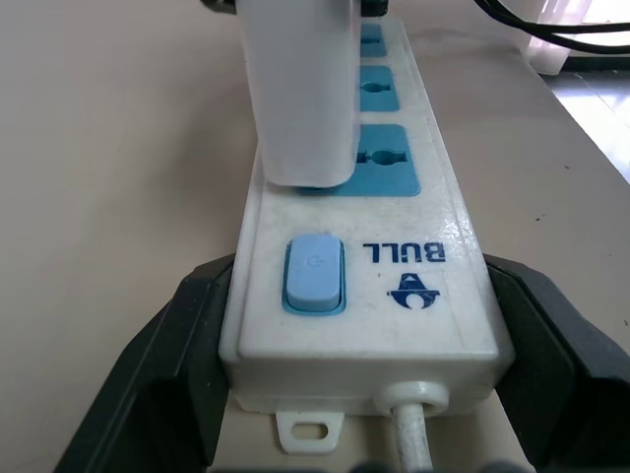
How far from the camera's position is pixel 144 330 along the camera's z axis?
0.07 m

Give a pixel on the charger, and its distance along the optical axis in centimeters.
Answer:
(300, 89), 7.8 centimeters

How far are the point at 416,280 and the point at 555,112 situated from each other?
6.04 inches

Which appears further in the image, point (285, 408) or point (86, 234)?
point (86, 234)

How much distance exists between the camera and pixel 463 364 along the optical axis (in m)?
0.07

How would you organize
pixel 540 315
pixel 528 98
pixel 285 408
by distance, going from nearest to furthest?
pixel 540 315 < pixel 285 408 < pixel 528 98

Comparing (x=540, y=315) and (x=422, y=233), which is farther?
(x=422, y=233)

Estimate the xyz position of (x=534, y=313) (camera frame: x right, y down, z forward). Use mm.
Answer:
(39, 14, 69)

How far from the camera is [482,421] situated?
0.303ft

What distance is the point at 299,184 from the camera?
0.10 meters

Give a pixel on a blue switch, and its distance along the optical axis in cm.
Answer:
(315,272), 8.1 cm

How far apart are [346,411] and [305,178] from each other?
5.7cm

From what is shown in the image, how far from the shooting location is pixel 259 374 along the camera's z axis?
0.254ft

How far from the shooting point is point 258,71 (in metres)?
0.08

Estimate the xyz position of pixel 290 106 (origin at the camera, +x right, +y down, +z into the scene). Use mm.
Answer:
(-5, -28, 82)

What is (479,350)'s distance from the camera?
73mm

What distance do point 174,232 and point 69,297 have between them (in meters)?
0.04

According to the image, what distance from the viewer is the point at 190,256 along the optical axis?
0.402 ft

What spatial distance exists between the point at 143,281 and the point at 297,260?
0.06m
